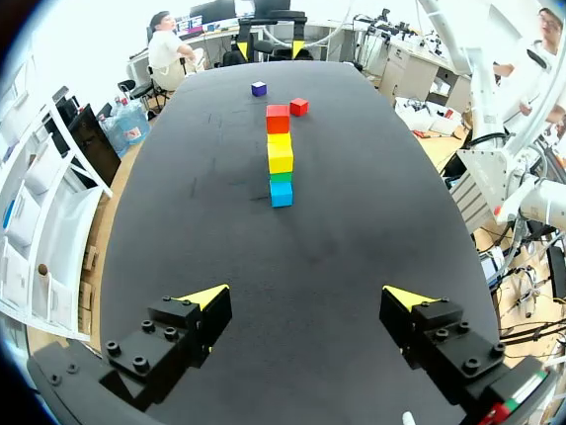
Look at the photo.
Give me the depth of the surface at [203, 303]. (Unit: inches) 3.2 inches.
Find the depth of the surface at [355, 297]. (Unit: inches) 9.7 inches.
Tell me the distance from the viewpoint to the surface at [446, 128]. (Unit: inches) 63.1 inches.
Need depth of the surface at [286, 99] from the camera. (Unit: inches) 19.5 inches.
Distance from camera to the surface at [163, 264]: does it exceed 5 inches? Yes.
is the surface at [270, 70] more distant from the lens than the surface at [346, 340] Yes.
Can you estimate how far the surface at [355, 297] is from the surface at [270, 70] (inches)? 29.0 inches.
